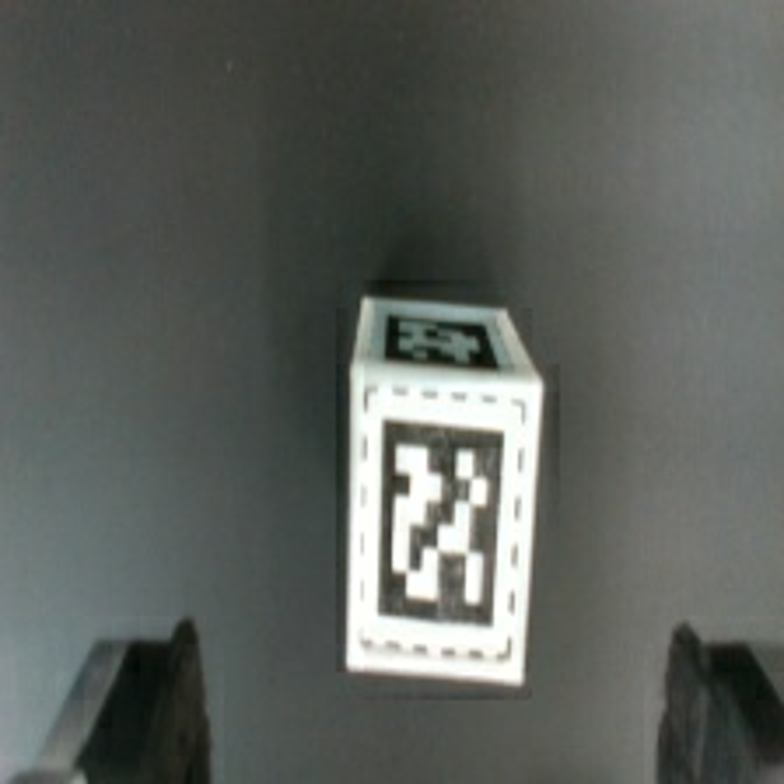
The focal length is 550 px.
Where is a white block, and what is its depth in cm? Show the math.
Pixel: (446, 397)
Opposite edges: (351, 485), (532, 497)
Apparent size = √((532 - 351)² + (497 - 485)²) = 181 px
Real size ≈ 3.0 cm
Depth = focal length · real size / apparent size = 550 · 3.0 / 181 = 9.1 cm
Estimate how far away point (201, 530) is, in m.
0.12
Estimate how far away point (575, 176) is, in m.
0.11
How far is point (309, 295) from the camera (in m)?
0.12
